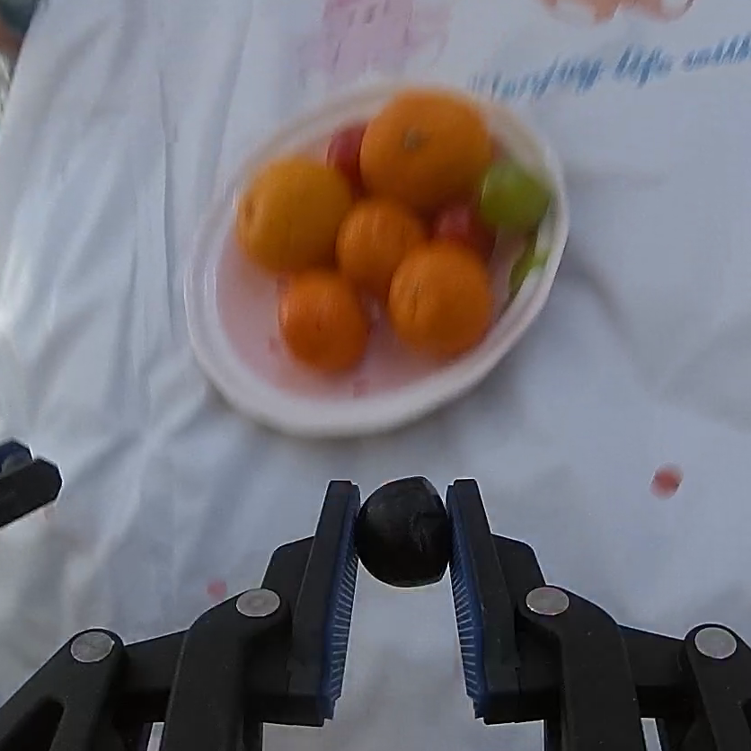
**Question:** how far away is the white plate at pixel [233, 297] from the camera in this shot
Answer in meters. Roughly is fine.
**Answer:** Approx. 0.29 meters.

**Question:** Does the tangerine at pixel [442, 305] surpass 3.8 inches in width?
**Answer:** Nope.

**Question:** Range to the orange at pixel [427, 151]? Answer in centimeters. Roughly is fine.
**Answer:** Approx. 23 centimeters.

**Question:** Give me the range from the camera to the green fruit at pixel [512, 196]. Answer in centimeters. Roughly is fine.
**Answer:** Approx. 22 centimeters.

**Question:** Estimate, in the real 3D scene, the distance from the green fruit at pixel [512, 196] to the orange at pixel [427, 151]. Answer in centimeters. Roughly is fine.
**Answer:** Approx. 4 centimeters.

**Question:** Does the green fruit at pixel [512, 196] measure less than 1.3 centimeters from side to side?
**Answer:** Nope.

